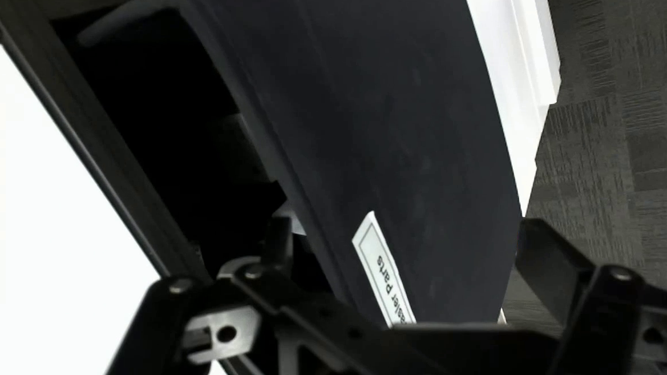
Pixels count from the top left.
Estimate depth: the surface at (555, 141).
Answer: About 53.4 in.
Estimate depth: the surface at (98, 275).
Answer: About 6.4 in.
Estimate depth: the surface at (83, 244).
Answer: About 6.3 in.
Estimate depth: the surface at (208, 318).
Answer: About 4.2 in.
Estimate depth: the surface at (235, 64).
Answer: About 6.0 in.
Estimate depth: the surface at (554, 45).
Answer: About 42.7 in.
